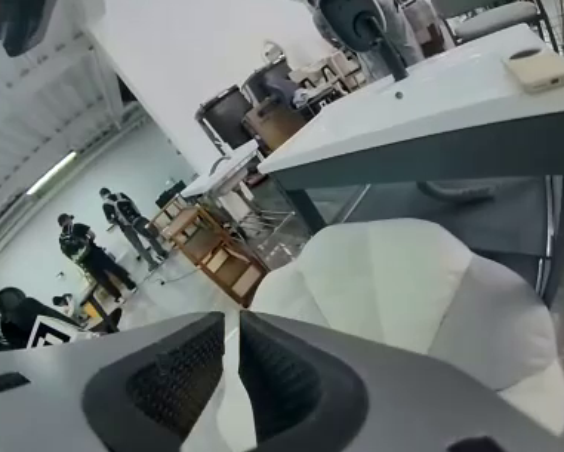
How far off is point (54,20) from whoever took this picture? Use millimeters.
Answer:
about 849 mm
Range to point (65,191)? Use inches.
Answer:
about 120.1 in
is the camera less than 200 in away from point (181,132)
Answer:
yep
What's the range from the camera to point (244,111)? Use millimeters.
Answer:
about 2118 mm
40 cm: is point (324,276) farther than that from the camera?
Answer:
yep
